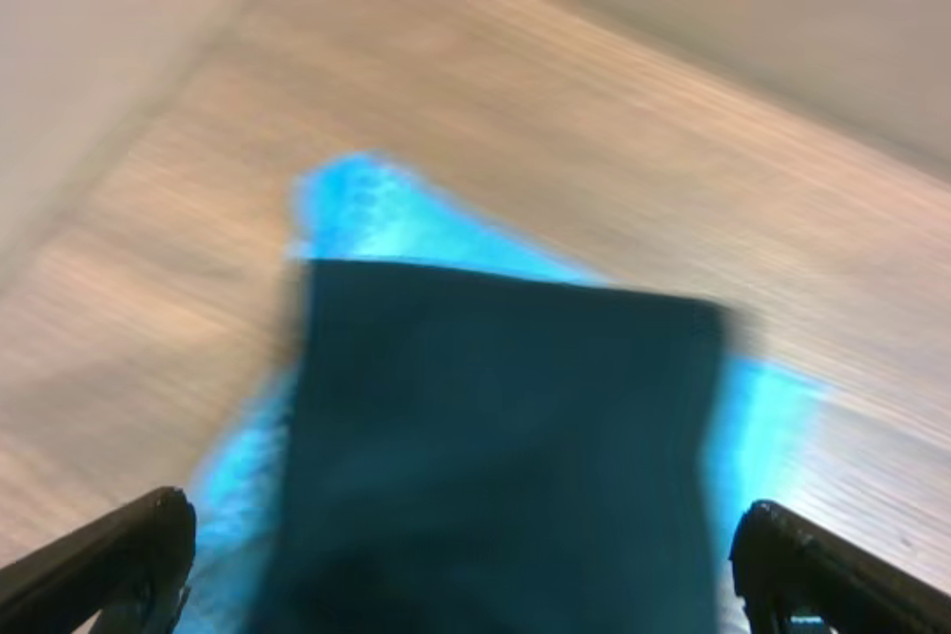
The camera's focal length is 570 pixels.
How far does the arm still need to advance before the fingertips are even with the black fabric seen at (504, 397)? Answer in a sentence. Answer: Along the gripper's pointing direction, the black fabric seen at (504, 397) lies ahead of the fingertips by 0.150 m.
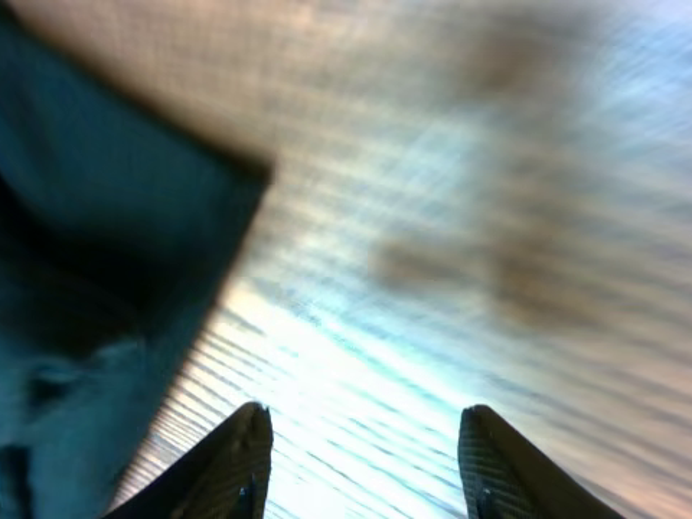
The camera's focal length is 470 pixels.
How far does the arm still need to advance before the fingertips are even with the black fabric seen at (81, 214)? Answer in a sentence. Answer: Along the gripper's pointing direction, the black fabric seen at (81, 214) lies ahead of the fingertips by 0.060 m.
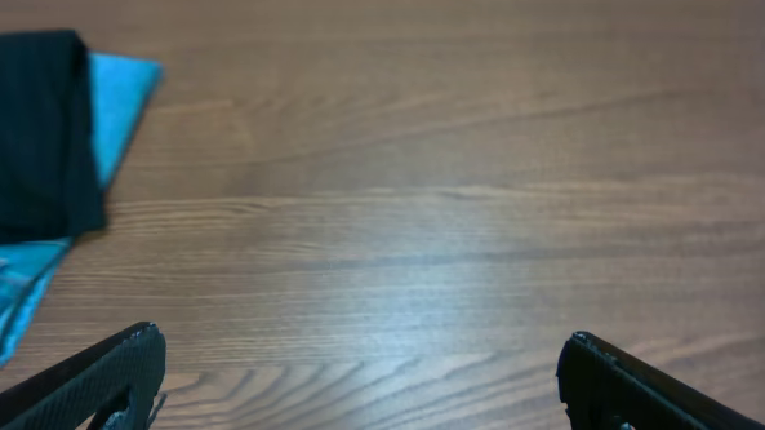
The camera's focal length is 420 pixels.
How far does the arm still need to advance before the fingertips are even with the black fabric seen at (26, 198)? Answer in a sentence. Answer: Along the gripper's pointing direction, the black fabric seen at (26, 198) lies ahead of the fingertips by 0.240 m.
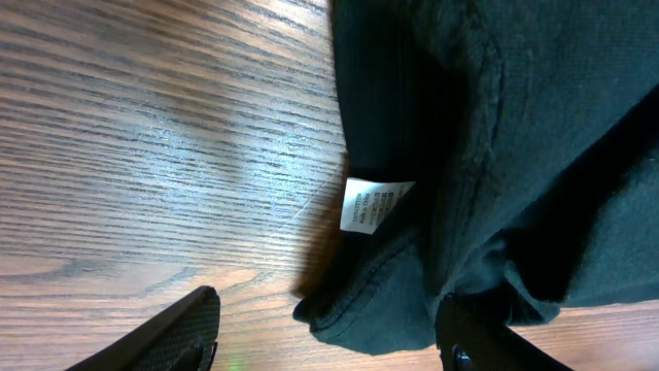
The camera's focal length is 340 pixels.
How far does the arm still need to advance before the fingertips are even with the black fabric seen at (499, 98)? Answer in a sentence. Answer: Along the gripper's pointing direction, the black fabric seen at (499, 98) lies ahead of the fingertips by 0.014 m.
